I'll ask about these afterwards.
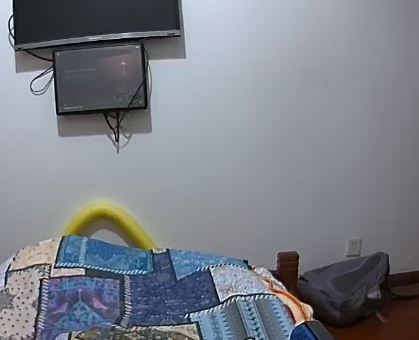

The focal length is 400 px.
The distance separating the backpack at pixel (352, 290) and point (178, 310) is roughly 1.1 meters.
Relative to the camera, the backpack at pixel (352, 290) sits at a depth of 1.6 meters.
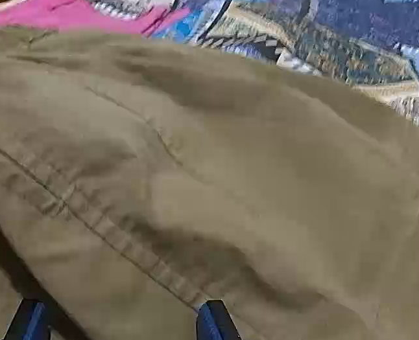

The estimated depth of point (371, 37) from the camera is 0.5 meters.
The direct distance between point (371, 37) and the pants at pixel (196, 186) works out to 0.5 meters.
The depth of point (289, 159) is 0.2 meters.
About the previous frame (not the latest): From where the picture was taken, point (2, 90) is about 1.6 meters away.
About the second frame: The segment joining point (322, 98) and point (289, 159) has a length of 0.1 meters.
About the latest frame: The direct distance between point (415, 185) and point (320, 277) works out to 0.1 meters.
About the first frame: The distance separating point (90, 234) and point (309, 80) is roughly 1.2 meters.
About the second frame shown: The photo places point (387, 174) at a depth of 0.2 meters.
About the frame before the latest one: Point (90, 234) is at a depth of 1.7 meters.
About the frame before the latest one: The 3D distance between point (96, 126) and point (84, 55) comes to 0.3 meters.
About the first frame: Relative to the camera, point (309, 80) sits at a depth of 1.8 meters.
